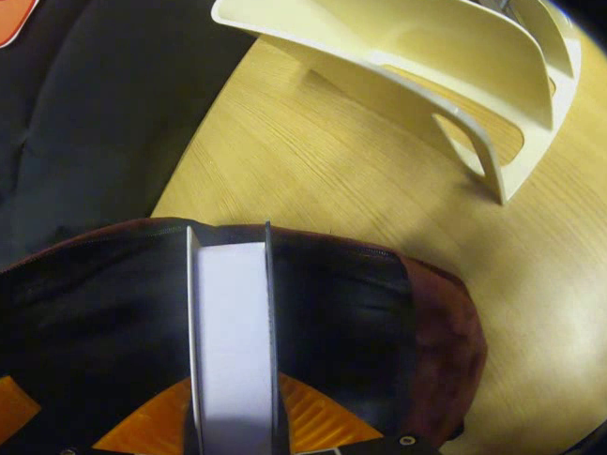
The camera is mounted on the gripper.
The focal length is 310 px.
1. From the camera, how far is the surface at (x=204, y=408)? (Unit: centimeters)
The surface at (x=204, y=408) is at a depth of 9.4 cm.
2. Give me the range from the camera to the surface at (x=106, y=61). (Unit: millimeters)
The distance from the camera to the surface at (x=106, y=61) is 306 mm.
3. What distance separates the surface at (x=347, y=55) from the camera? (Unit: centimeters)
From the viewpoint of this photo, the surface at (x=347, y=55) is 14.7 cm away.
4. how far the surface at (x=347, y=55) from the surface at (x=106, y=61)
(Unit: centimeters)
Taking depth into account, the surface at (x=347, y=55) and the surface at (x=106, y=61) are 37.9 cm apart.
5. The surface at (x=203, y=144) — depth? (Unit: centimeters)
The surface at (x=203, y=144) appears at a camera distance of 52.9 cm.
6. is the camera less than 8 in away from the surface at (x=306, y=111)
Nope
